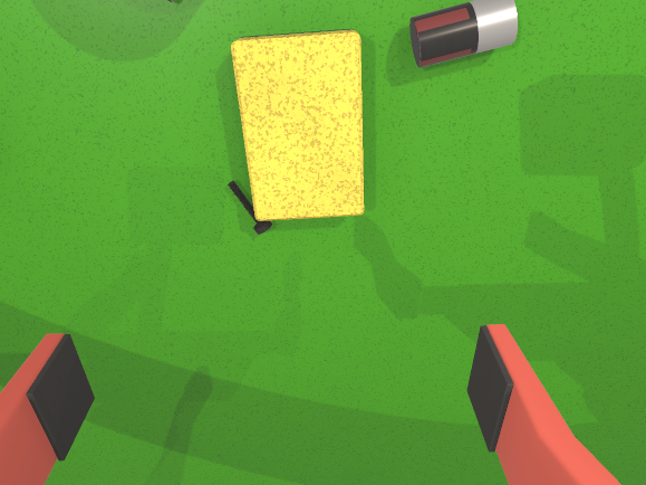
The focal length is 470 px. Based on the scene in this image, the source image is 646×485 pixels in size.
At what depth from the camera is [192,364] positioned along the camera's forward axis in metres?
0.38

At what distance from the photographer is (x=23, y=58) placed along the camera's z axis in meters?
0.27

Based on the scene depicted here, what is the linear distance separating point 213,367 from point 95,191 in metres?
0.17

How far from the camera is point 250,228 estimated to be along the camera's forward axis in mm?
321

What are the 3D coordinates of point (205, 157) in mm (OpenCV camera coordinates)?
(-74, -54, 296)

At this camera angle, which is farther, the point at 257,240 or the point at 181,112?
the point at 257,240

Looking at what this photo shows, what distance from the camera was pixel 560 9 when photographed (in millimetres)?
258

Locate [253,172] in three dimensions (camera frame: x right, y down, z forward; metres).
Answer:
(-0.041, -0.041, 0.274)

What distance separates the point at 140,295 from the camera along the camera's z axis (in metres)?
0.35

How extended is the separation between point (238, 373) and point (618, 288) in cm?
29.9

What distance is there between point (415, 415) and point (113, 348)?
259 mm

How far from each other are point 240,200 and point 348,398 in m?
0.20

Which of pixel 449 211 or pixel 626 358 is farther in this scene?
pixel 626 358

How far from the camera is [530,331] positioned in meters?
0.37

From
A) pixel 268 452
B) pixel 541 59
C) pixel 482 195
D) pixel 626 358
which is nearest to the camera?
pixel 541 59

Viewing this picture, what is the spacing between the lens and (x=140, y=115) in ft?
0.93

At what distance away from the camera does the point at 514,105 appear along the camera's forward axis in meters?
0.28
